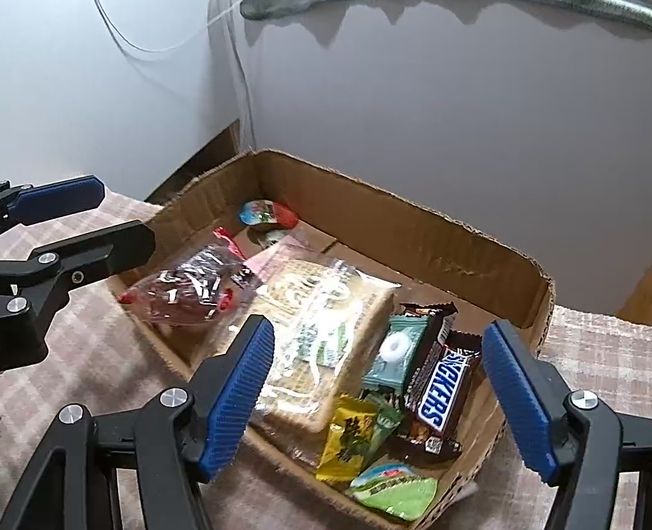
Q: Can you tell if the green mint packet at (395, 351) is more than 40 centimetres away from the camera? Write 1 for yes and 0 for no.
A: 0
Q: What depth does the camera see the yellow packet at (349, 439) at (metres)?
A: 0.176 metres.
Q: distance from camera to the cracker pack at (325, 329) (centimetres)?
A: 21.2 centimetres.
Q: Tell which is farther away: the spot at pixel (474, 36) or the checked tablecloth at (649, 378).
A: The spot at pixel (474, 36).
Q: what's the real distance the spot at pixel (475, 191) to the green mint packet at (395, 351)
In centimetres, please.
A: 56.4 centimetres.
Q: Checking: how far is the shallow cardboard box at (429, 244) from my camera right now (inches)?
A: 9.8 inches.
